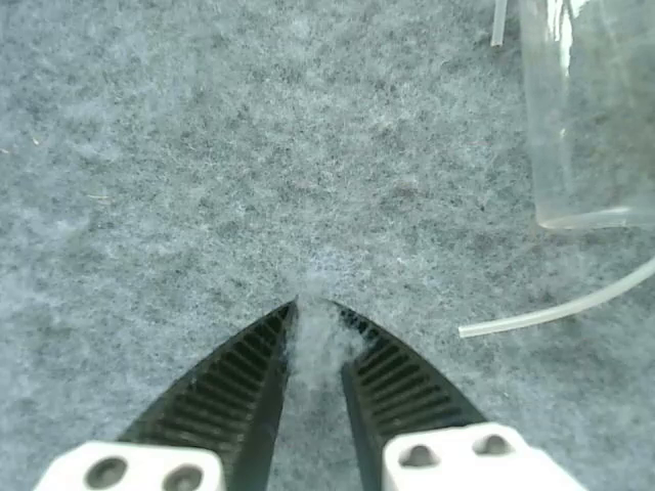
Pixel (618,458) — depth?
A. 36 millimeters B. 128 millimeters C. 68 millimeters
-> B.
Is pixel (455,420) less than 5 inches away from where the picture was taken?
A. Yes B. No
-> A.
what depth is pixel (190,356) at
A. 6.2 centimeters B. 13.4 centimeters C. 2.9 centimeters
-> B.
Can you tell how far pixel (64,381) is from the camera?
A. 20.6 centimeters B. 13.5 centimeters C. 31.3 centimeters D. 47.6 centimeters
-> B.
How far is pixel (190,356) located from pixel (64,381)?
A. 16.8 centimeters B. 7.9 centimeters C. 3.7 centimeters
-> C.
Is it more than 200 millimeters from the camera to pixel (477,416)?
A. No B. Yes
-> A.
